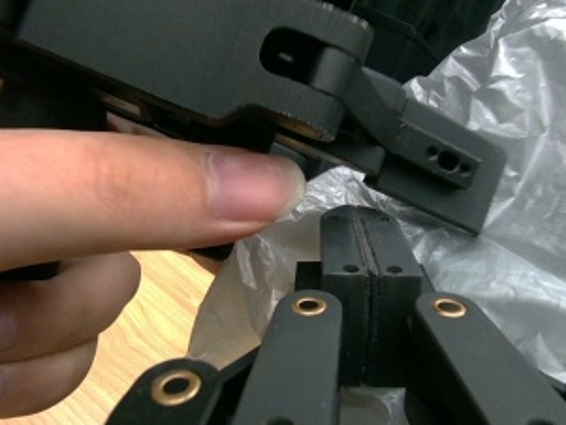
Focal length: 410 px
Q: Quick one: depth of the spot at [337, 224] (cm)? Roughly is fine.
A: It's 12 cm away.
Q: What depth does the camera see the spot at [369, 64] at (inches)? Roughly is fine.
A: It's roughly 57 in from the lens.
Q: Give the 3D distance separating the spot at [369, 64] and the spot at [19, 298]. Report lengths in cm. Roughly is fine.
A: About 153 cm.
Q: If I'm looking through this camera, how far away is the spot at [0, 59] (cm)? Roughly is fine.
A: The depth is 7 cm.
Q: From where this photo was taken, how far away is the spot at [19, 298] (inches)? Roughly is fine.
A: It's about 3 in away.
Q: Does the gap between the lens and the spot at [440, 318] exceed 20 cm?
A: no
